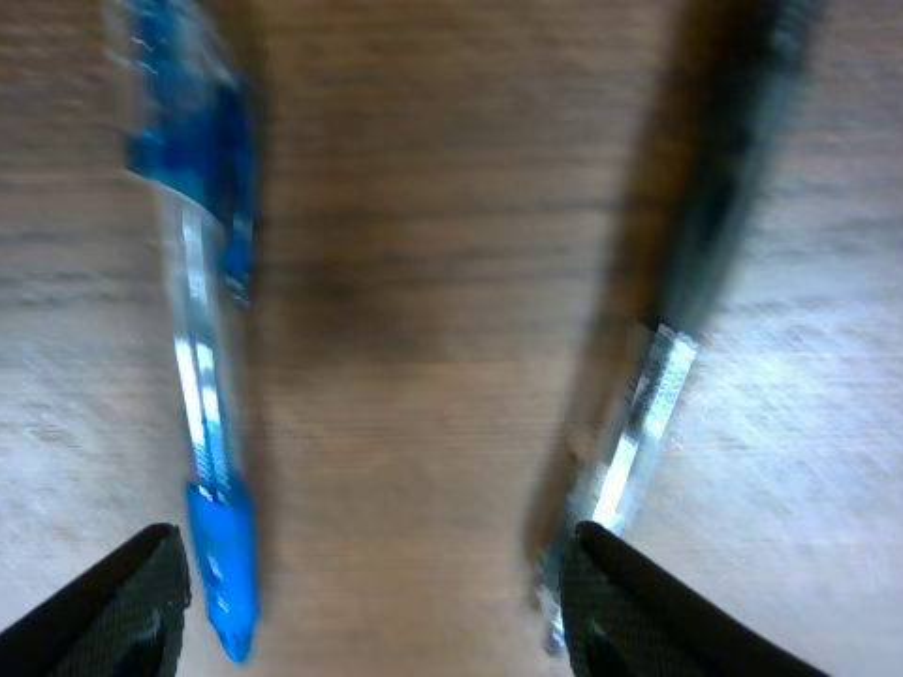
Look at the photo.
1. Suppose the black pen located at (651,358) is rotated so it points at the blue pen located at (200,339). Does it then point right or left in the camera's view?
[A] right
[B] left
[B] left
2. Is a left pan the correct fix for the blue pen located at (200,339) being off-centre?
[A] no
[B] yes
[B] yes
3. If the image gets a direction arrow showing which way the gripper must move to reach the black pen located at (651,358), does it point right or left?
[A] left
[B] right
[B] right
